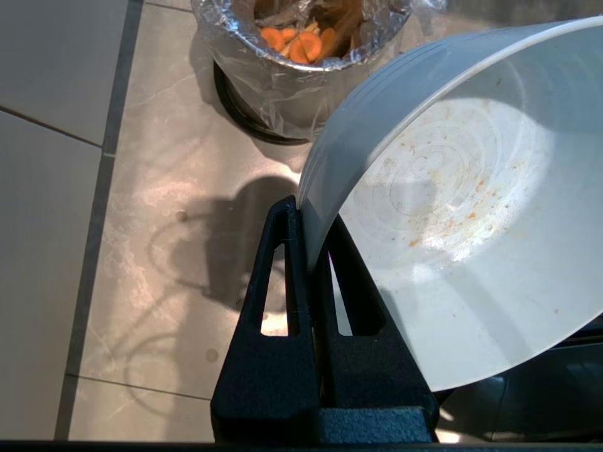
Operator: Compare the depth of the spot at pixel [589, 419] and the spot at pixel [118, 213]; which is closer to the camera?
Robot: The spot at pixel [589, 419]
Operator: Compare the depth of the spot at pixel [27, 299] and the spot at pixel [183, 299]; which is closer to the camera?
Robot: The spot at pixel [27, 299]
Operator: Compare the depth of the spot at pixel [3, 159] and the spot at pixel [155, 109]; which is closer to the camera?
Robot: The spot at pixel [3, 159]
Operator: Does the spot at pixel [203, 419] fall at a range of less than 0.92 meters from the camera?
Robot: Yes
